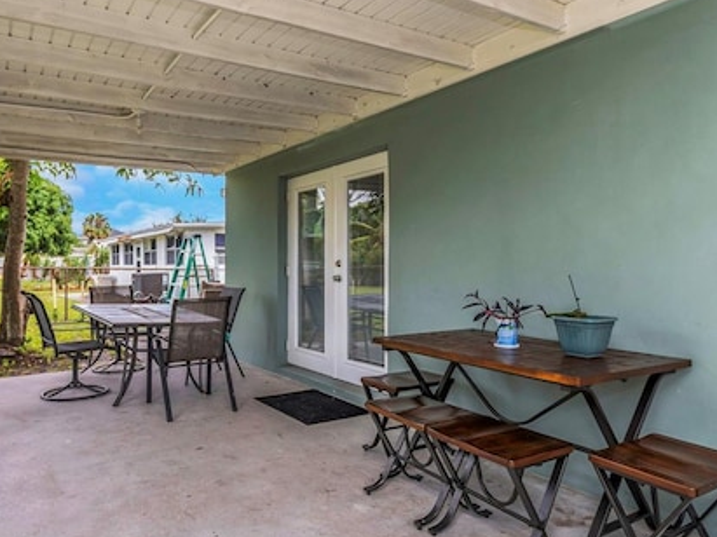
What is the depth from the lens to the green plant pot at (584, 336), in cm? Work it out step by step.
Opposite edges: (551, 319), (616, 319)
Real size parallel to the image plane ~ 28.2 cm
Size in pixels = 616 - 551 = 65 px
Focal length ~ 530 px
Depth = focal length * real size / size in pixels = 530 * 28.2 / 65 = 229.9 cm
